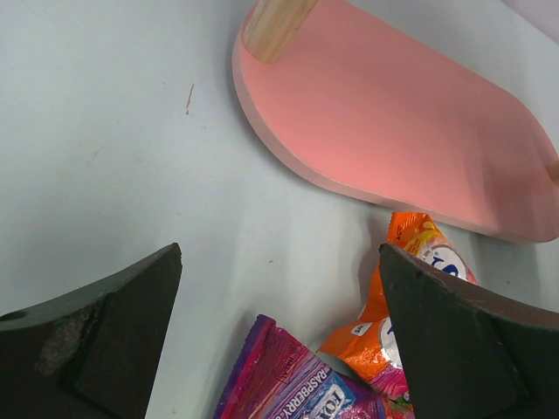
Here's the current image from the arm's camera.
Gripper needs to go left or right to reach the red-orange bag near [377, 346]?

Right

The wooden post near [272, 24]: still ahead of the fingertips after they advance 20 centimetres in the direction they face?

Nope

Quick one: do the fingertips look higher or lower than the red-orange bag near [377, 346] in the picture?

Higher

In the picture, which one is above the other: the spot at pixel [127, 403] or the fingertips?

The fingertips

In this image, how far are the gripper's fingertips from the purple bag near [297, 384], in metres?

0.080 metres

